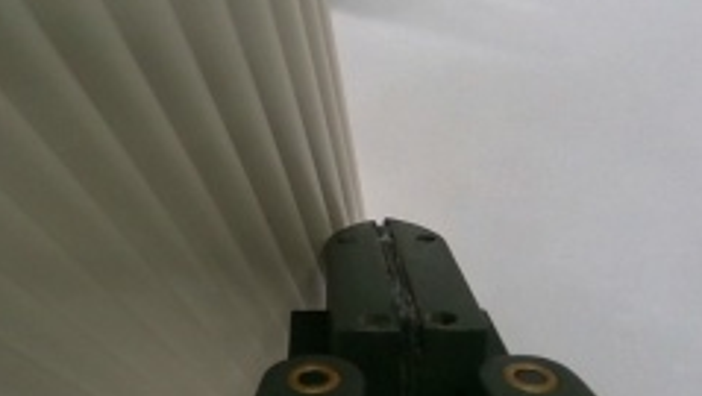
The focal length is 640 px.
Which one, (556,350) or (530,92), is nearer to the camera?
(556,350)

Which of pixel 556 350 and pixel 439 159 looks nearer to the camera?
pixel 556 350

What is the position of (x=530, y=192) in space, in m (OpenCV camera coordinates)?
(0.040, -0.001, 0.144)

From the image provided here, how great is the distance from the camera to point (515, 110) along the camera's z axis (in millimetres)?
157

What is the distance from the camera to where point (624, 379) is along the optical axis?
121 mm

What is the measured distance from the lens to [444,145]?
154 millimetres

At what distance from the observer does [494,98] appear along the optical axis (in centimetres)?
15.9

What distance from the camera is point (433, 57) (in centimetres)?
16.9

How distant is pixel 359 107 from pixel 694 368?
0.307ft

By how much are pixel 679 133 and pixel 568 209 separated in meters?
0.033

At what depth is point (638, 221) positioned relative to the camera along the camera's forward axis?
138 millimetres

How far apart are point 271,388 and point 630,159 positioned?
0.110 meters

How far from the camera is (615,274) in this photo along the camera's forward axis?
0.433 ft

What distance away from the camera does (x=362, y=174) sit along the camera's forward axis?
0.152 meters

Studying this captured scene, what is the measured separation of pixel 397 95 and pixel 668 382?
0.291 ft

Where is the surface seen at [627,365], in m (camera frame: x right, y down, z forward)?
(0.053, 0.032, 0.122)

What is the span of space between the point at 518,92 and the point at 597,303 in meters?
0.057

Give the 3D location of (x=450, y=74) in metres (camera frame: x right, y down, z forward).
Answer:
(0.025, -0.031, 0.165)

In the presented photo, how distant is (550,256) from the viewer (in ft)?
0.445

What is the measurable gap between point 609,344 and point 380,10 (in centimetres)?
10.6
